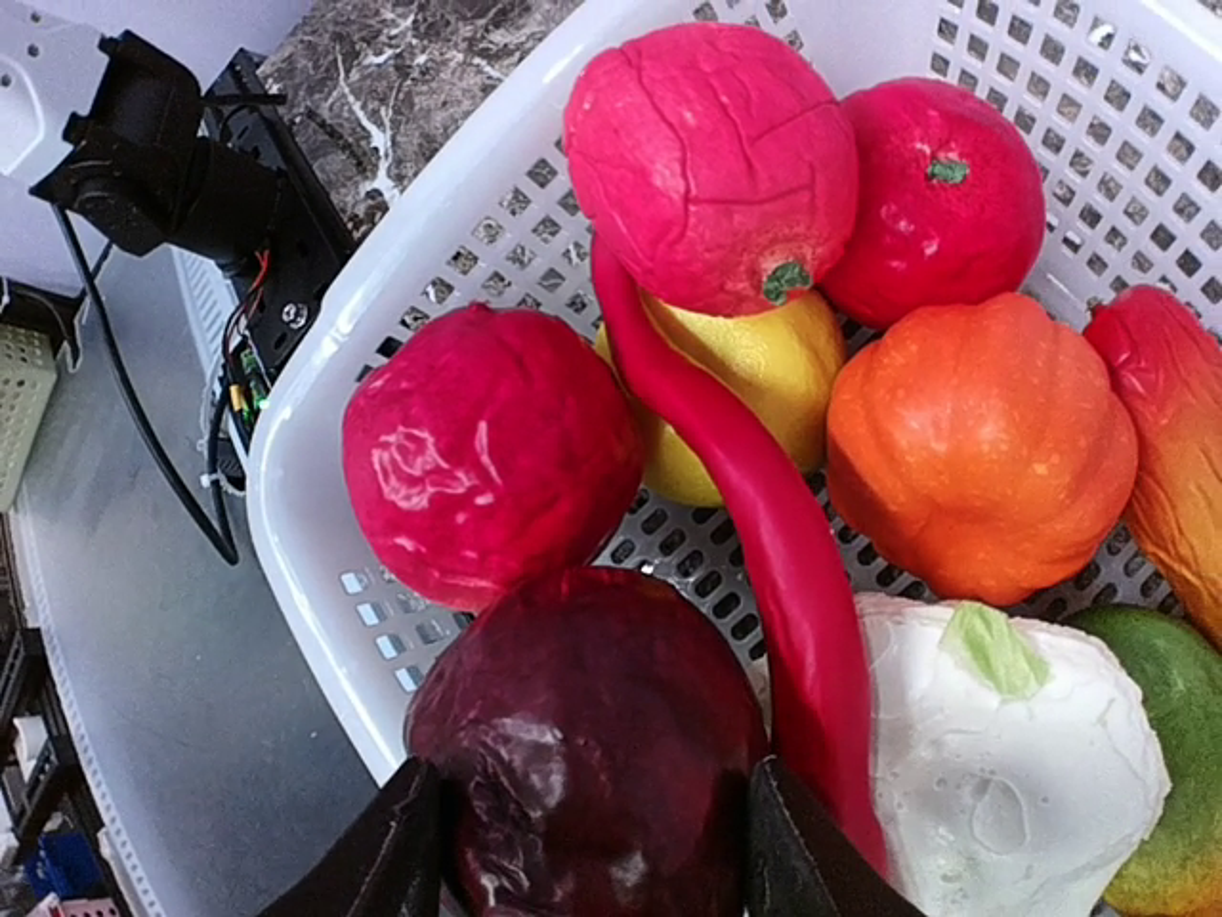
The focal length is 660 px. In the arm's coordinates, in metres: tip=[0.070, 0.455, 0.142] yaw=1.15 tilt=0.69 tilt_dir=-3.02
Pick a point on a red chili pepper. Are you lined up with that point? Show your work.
Red chili pepper: pixel (799, 581)
Going straight down, the gripper lands at: (595, 791)
Error right in the image: about 0.027 m
Error up in the image: about 0.032 m
Image right, in the arm's axes = (cos(yaw), sin(yaw)) = (cos(1.15), sin(1.15)) = (0.408, 0.913)
Image up, in the arm's axes = (-sin(yaw), cos(yaw)) = (-0.913, 0.408)
Move = error right * image right + error up * image up = 0.027 * (0.408, 0.913) + 0.032 * (-0.913, 0.408) = (-0.018, 0.038) m
Goal = tip + move = (0.070, 0.455) + (-0.018, 0.038) = (0.052, 0.493) m
Distance to move = sqrt((-0.018)^2 + 0.038^2) = 0.042 m
Lined up (within 0.02 m)? 0.042 >= 0.02, so no
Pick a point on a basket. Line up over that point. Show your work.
Basket: pixel (1110, 85)
Going straight down, the gripper lands at: (595, 791)
Error right in the image: about 0.119 m
Error up in the image: about 0.143 m
Image right, in the arm's axes = (cos(yaw), sin(yaw)) = (cos(1.15), sin(1.15)) = (0.408, 0.913)
Image up, in the arm's axes = (-sin(yaw), cos(yaw)) = (-0.913, 0.408)
Move = error right * image right + error up * image up = 0.119 * (0.408, 0.913) + 0.143 * (-0.913, 0.408) = (-0.082, 0.167) m
Goal = tip + move = (0.070, 0.455) + (-0.082, 0.167) = (-0.012, 0.622) m
Distance to move = sqrt((-0.082)^2 + 0.167^2) = 0.186 m
Lined up already (within 0.02 m)? 0.186 >= 0.02, so no
